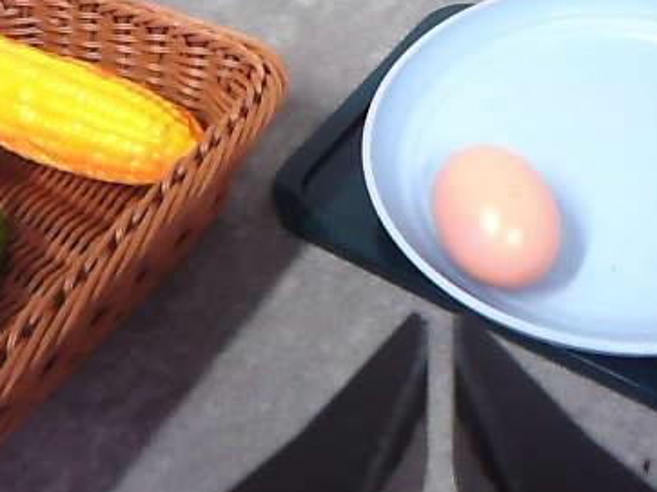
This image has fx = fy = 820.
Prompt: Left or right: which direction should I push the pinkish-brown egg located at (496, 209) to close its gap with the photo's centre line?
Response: left

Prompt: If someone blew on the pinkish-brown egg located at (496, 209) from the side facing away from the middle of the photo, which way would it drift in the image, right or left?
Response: left

